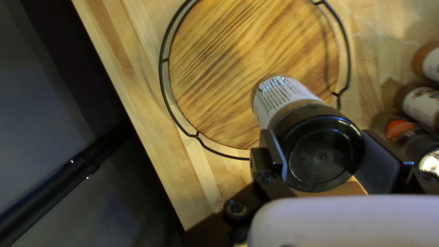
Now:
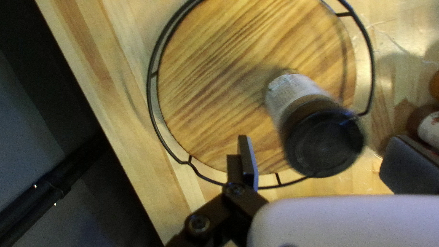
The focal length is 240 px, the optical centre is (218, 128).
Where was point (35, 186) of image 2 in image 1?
[71, 161]
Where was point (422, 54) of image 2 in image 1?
[402, 36]
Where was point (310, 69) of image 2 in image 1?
[295, 51]
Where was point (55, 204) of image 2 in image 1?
[87, 177]
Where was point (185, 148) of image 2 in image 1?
[192, 124]
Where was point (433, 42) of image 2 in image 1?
[410, 24]
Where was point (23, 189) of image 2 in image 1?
[63, 163]
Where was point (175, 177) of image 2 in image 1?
[186, 153]
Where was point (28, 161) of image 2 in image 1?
[67, 141]
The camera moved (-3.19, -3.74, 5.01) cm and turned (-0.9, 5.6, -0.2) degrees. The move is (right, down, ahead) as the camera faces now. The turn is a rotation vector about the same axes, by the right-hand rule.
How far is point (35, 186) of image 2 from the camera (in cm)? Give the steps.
In image 1: (71, 161)
Lens distortion: small
With the camera's turn undone = (71, 161) rotated by (0.9, -5.6, 0.2) degrees = (37, 159)
Shift in y = 159 - 186 = -27 px
Pixels from centre = 159 - 128 = 31 px
Depth = (focal length × move down - pixels from centre × move ahead) / shift = (240 × (-3.74) - 31 × 5.01) / (-27) = (-897.6 - 155.31) / (-27) = -1052.91 / (-27) = 39.0 cm
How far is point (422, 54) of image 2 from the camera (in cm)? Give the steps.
In image 1: (402, 36)
Lens distortion: small
With the camera's turn undone = (402, 36) rotated by (0.9, -5.6, 0.2) degrees = (368, 38)
Shift in x = 368 - 422 = -54 px
Pixels from centre = 368 - 218 = 150 px
Depth = (focal length × move right - pixels from centre × move ahead) / shift = (240 × (-3.19) - 150 × 5.01) / (-54) = (-765.6 - 751.5) / (-54) = -1517.1 / (-54) = 28.1 cm
